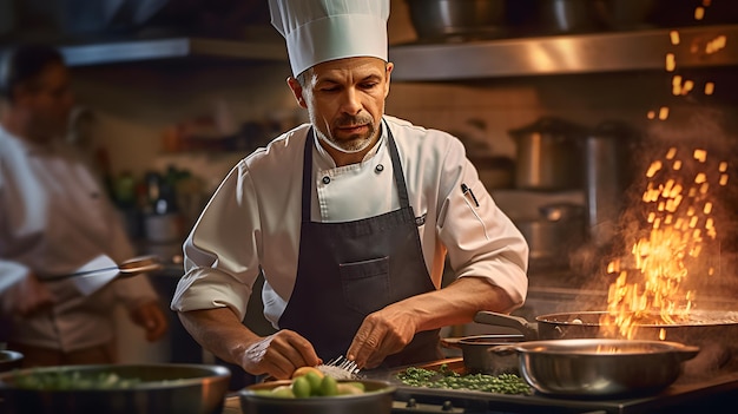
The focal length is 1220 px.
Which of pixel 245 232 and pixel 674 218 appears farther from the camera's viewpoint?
pixel 674 218

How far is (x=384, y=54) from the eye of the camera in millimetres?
2795

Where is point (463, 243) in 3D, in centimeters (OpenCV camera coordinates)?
(22, 8, 276)

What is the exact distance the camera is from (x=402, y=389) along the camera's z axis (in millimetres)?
2256

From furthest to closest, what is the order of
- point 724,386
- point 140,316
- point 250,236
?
point 140,316, point 250,236, point 724,386

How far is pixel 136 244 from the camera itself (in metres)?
5.33

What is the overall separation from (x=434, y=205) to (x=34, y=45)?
2974 mm

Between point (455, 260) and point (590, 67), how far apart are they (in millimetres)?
1460

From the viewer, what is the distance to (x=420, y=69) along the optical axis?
14.3 feet

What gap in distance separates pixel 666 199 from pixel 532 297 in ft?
2.11

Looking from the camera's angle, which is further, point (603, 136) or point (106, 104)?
point (106, 104)

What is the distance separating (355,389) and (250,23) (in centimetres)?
362

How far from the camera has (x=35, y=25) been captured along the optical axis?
556cm

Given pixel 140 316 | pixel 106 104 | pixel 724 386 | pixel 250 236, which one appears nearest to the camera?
pixel 724 386

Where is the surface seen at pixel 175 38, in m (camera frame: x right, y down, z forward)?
(-0.79, -0.68, 4.94)

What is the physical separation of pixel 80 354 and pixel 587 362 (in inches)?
105

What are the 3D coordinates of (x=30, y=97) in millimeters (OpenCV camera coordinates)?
(-1194, -386, 4289)

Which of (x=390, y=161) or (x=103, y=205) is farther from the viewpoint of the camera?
(x=103, y=205)

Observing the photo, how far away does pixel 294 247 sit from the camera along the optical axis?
2807mm

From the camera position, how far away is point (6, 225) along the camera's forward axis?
165 inches

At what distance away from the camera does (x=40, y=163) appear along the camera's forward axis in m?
4.34

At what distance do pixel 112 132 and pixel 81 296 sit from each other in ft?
4.49

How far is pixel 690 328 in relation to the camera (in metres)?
2.30
